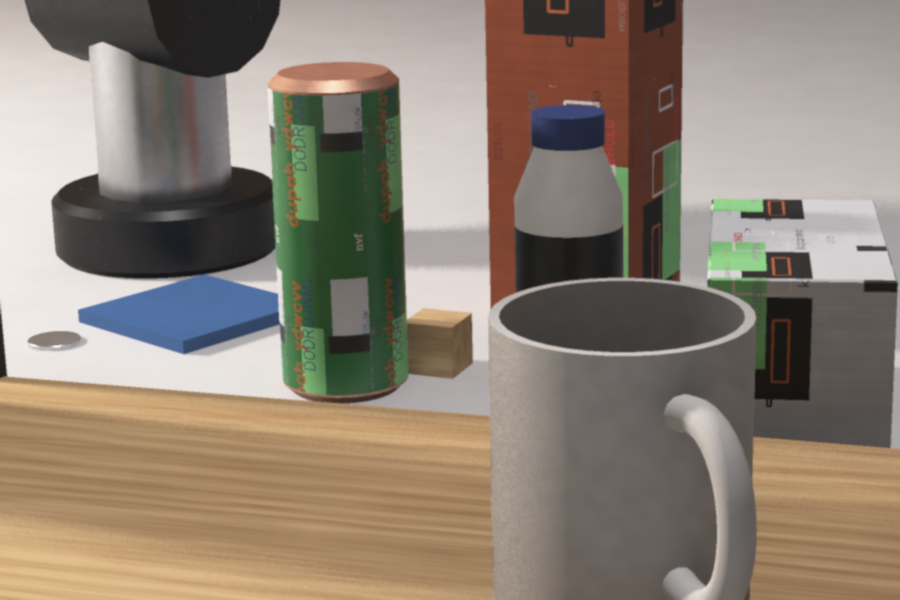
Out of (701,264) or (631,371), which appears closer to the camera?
(631,371)

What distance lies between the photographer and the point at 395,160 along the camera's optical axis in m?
0.77

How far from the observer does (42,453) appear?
27.31 inches

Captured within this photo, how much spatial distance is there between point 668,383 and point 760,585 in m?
0.10

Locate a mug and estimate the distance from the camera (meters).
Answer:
[622,442], 0.510 meters

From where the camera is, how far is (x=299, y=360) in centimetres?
78.6

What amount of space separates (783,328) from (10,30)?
1.29 meters

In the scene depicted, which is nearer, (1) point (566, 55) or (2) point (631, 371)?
(2) point (631, 371)

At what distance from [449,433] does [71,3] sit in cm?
38.2

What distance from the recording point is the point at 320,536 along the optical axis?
2.020 feet

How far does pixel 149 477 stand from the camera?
66.8cm

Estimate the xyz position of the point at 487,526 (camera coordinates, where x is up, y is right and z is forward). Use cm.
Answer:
(-7.3, 1.2, 62.0)

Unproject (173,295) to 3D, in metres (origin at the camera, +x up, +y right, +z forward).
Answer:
(0.002, -0.133, 0.925)

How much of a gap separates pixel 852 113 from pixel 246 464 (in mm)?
781

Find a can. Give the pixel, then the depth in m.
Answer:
(339, 230), 0.764 m

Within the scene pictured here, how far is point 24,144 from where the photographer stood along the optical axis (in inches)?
51.66

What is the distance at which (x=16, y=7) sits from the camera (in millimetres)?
1998

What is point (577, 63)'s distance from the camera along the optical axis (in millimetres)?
835
